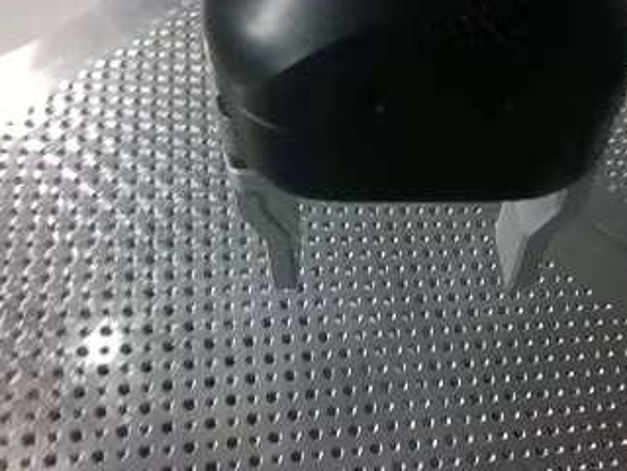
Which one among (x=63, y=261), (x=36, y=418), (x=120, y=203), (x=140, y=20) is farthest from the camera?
(x=140, y=20)

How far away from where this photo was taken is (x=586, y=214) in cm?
55.5

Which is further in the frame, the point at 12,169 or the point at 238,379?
the point at 12,169

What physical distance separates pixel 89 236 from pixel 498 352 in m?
0.333

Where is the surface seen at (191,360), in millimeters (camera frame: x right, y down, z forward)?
(-88, 90, 434)

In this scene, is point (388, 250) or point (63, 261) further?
point (388, 250)

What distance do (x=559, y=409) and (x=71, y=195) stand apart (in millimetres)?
418

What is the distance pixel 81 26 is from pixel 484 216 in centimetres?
41.3

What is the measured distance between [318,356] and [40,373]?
0.190 meters

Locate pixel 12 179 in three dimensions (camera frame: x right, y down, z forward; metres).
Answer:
(-0.234, -0.043, 0.486)

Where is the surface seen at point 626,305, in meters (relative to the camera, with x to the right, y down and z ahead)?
(0.276, 0.061, 0.509)

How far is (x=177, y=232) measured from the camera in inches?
19.02

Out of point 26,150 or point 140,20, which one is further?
point 140,20

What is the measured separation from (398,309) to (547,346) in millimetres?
128

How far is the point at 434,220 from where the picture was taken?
52.5cm

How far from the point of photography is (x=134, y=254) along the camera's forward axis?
0.469 metres

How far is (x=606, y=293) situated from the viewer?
513 millimetres

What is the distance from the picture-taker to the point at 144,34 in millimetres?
584

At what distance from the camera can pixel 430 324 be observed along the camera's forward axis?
0.472 meters

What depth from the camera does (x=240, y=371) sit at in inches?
17.02

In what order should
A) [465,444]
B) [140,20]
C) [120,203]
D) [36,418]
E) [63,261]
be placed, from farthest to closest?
[140,20], [120,203], [63,261], [465,444], [36,418]

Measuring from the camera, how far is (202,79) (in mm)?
567

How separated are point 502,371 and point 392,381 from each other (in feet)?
0.300
